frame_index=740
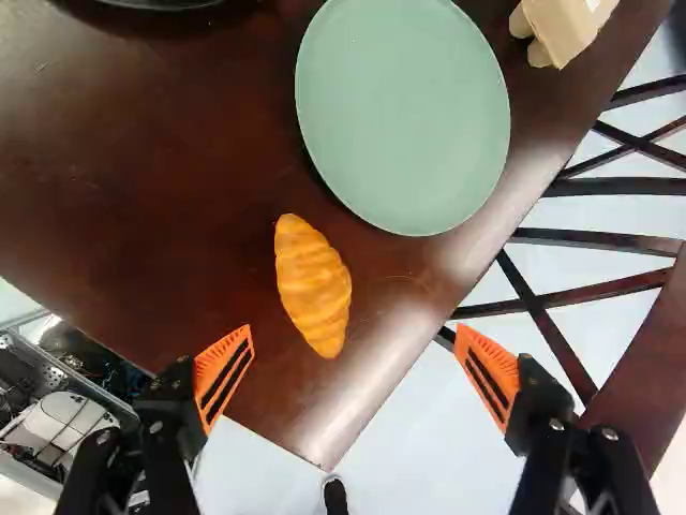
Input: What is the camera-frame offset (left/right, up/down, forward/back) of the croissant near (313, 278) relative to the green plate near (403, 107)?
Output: left 88 millimeters; down 181 millimeters; back 52 millimeters
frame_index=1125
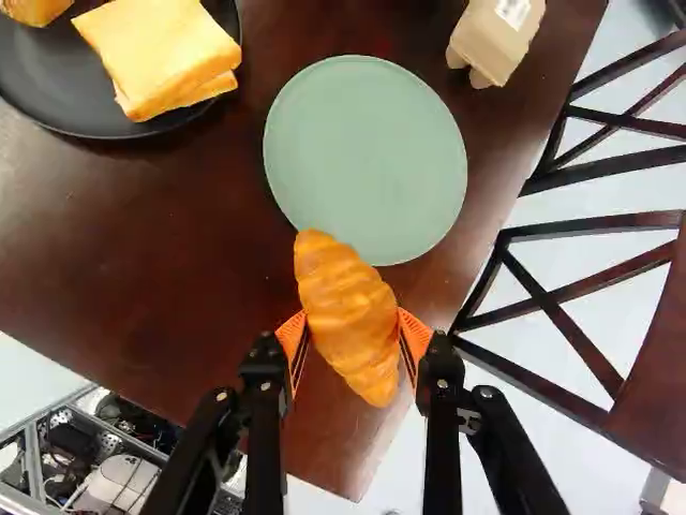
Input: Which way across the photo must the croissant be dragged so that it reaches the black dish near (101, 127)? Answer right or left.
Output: left
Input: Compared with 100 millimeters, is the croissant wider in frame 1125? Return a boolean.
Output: false
